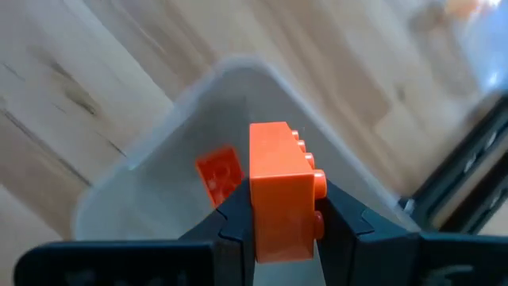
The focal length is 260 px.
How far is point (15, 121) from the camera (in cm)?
18.7
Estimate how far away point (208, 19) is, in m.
0.22
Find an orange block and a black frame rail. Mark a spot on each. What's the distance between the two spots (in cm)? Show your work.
Orange block: at (279, 191), depth ≈ 7.9 cm
Black frame rail: at (464, 170), depth ≈ 27.1 cm
Difference in the image plane ≈ 21.3 cm
Depth difference = 27.1 - 7.9 = 19.2 cm
Straight-line distance = √(difference in the image plane² + depth difference²) = √(21.3² + 19.2²) = 28.7 cm
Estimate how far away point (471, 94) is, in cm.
29.6
